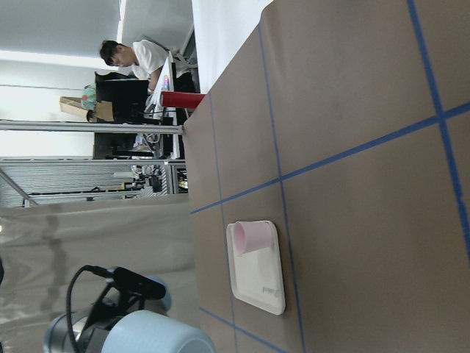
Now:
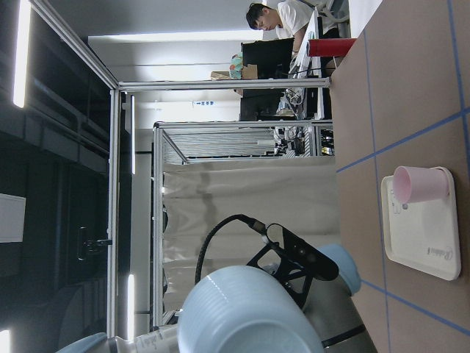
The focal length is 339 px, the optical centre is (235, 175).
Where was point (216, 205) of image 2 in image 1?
[66, 251]
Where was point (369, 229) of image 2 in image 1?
[219, 268]
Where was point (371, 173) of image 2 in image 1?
[219, 218]
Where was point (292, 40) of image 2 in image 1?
[148, 81]
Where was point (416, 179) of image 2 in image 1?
[249, 232]
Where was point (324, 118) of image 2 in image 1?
[180, 157]
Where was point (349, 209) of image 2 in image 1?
[203, 249]
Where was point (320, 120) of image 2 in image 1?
[176, 160]
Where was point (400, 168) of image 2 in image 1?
[237, 222]
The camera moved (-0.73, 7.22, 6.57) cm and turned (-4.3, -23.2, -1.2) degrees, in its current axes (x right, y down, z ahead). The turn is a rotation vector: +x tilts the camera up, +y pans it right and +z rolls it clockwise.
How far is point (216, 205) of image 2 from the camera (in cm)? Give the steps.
Same point in image 1: (66, 251)
Lens distortion: small
With the camera's turn undone = (66, 251) rotated by (4.3, 23.2, 1.2) degrees = (215, 216)
Disparity in y = 216 - 205 = 11 px
Pixels from centre = 216 - 175 = 41 px
Depth = (focal length × move down - pixels from centre × move ahead) / disparity = (339 × 7.22 - 41 × 6.57) / 11 = (2447.58 - 269.37) / 11 = 2178.21 / 11 = 198.0 cm
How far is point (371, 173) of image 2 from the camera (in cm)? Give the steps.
Same point in image 1: (219, 218)
Lens distortion: small
With the camera's turn undone = (219, 218) rotated by (4.3, 23.2, 1.2) degrees = (361, 195)
Disparity in y = 195 - 173 = 22 px
Pixels from centre = 195 - 175 = 20 px
Depth = (focal length × move down - pixels from centre × move ahead) / disparity = (339 × 7.22 - 20 × 6.57) / 22 = (2447.58 - 131.4) / 22 = 2316.18 / 22 = 105.3 cm
